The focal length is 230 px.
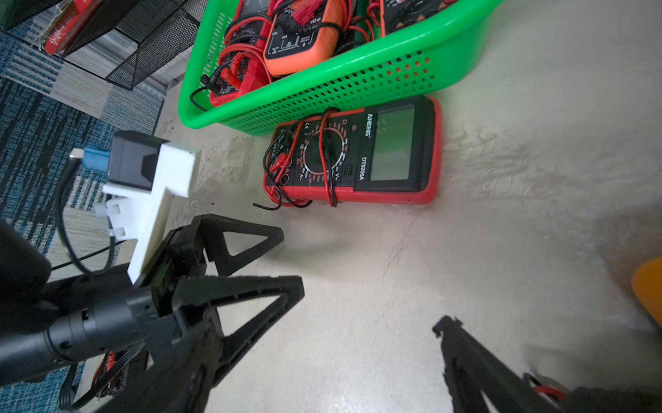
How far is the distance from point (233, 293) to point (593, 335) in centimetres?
22.0

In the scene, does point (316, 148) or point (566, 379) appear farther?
point (316, 148)

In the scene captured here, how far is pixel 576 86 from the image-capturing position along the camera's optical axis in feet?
0.562

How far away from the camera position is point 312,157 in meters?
0.242

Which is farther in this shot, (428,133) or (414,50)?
(428,133)

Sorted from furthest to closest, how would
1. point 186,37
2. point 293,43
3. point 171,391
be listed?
point 186,37
point 293,43
point 171,391

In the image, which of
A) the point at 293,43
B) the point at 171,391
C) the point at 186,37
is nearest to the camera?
the point at 171,391

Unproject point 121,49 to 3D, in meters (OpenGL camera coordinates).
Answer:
(-0.517, 0.365, -0.584)

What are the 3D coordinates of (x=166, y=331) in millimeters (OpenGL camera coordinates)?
(-102, -75, -147)

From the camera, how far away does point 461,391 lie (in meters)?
0.081

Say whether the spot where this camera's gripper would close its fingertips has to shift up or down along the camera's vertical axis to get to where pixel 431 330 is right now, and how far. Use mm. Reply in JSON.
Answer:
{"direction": "down", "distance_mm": 41}

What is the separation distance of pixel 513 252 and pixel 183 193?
237 millimetres

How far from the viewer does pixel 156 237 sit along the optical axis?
0.548 feet

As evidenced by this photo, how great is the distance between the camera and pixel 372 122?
21.8cm

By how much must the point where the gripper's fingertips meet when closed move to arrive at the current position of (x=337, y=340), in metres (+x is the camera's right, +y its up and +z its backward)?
(0.009, -0.069, -0.124)

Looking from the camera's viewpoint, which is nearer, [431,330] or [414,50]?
[414,50]

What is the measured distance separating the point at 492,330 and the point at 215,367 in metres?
0.176

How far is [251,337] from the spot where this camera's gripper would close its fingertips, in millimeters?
80

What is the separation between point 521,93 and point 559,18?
63 millimetres

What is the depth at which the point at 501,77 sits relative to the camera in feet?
0.655

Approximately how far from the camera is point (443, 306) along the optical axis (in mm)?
181

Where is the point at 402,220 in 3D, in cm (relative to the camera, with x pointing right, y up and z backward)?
(7.0, -1.3, -21.4)

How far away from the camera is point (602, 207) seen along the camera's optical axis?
0.149 metres

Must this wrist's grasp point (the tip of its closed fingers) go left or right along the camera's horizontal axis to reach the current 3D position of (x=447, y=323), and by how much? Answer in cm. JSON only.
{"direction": "right", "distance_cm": 4.7}

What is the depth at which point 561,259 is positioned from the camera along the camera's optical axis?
15.3 cm

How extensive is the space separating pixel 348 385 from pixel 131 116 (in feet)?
2.608

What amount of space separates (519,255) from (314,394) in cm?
20.5
